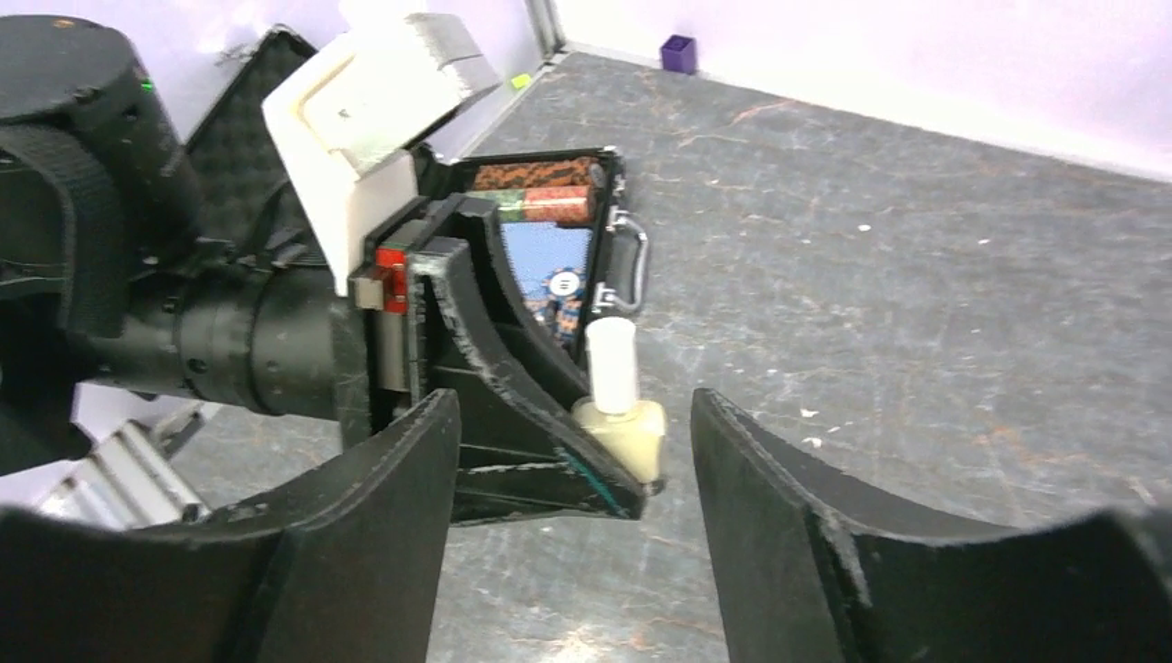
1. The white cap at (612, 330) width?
roughly 1.6 cm
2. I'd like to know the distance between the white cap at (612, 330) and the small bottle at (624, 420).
roughly 3.4 cm
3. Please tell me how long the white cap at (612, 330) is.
roughly 3.5 cm
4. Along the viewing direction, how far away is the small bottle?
roughly 21.1 cm
